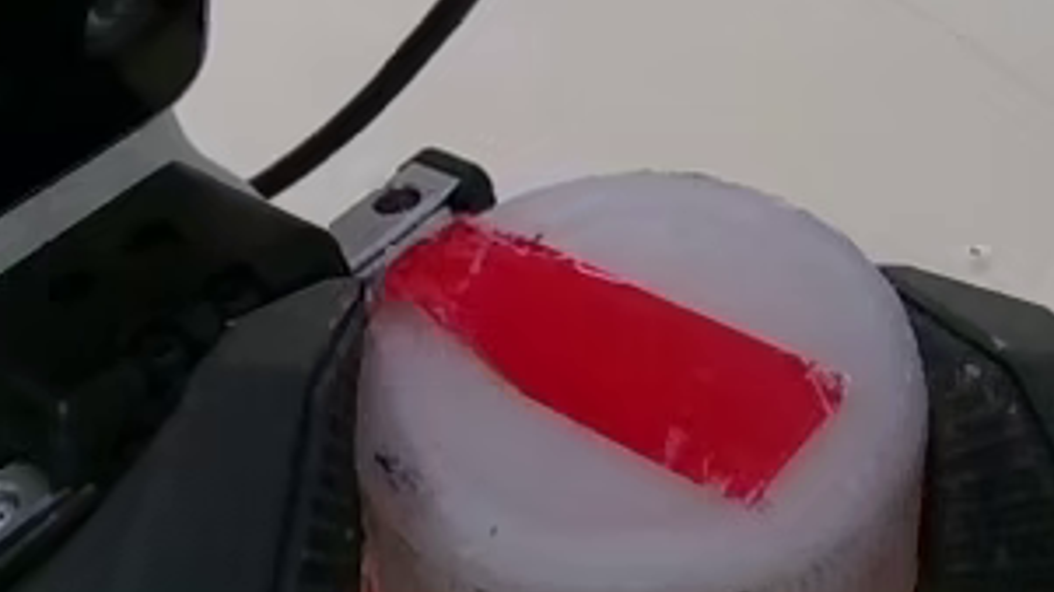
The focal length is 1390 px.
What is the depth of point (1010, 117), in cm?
39.3
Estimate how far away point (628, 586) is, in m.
0.078
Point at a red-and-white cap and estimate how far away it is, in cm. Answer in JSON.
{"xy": [635, 453], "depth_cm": 8.3}
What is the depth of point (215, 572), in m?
0.065
